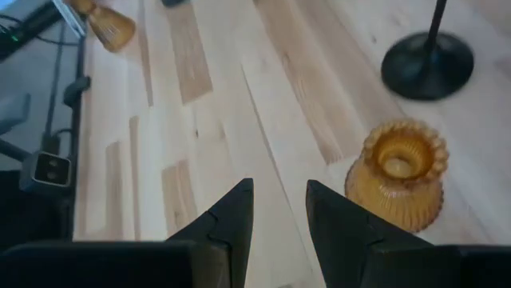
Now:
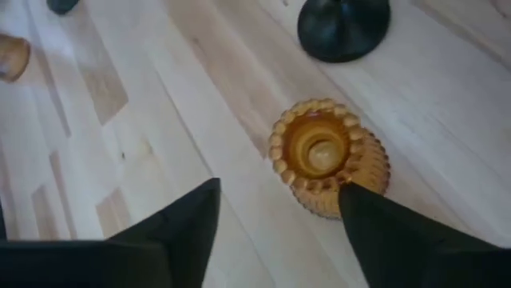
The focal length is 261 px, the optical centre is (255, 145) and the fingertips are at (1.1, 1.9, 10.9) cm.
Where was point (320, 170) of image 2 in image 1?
[392, 175]
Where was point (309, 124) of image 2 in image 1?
[396, 139]
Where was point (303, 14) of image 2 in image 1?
[391, 53]
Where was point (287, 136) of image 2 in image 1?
[379, 142]
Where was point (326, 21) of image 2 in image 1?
[413, 63]
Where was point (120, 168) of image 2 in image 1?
[191, 143]
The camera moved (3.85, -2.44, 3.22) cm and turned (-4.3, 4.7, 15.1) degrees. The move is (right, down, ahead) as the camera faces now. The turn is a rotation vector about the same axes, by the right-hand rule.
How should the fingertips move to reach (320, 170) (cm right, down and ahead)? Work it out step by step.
Same point in image 1: (392, 175)
Lens distortion: small
With the camera's turn undone = (392, 175) rotated by (4.3, -4.7, -15.1) degrees = (366, 122)
Parallax in y = 122 - 170 = -48 px
Pixels from centre = 122 - 145 = -23 px
Depth = (focal length * move down - pixels from centre * move ahead) / parallax = (261 * (-2.44) - (-23) * 3.22) / (-48) = (-636.84 - (-74.06)) / (-48) = -562.78 / (-48) = 11.7 cm
Right of the camera = (x - centre x) * depth / focal length = (320 - 255) * 11.7 / 261 = 2.9 cm
Down from the camera = (y - centre y) * depth / focal length = (170 - 145) * 11.7 / 261 = 1.1 cm
Offset = (right, down, depth) - fingertips = (2.9, 1.1, 11.7) - (1.1, 1.9, 10.9) = (1.8, -0.8, 0.8) cm
Would the fingertips close on that exact spot? maybe
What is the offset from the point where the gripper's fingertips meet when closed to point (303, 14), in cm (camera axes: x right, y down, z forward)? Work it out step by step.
Same point in image 1: (391, 53)
Lens distortion: small
With the camera's turn undone = (391, 53) rotated by (4.3, -4.7, -15.1) degrees = (338, 4)
Parallax in x = 338 - 303 = 35 px
Pixels from centre = 338 - 255 = 83 px
Depth = (focal length * move right - pixels from centre * move ahead) / parallax = (261 * 3.85 - 83 * 3.22) / 35 = (1004.85 - 267.26) / 35 = 737.59 / 35 = 21.1 cm
Right of the camera = (x - centre x) * depth / focal length = (303 - 255) * 21.1 / 261 = 3.9 cm
Down from the camera = (y - centre y) * depth / focal length = (14 - 145) * 21.1 / 261 = -10.6 cm
Offset = (right, down, depth) - fingertips = (3.9, -10.6, 21.1) - (1.1, 1.9, 10.9) = (2.8, -12.5, 10.2) cm
Would the fingertips close on that exact spot? no
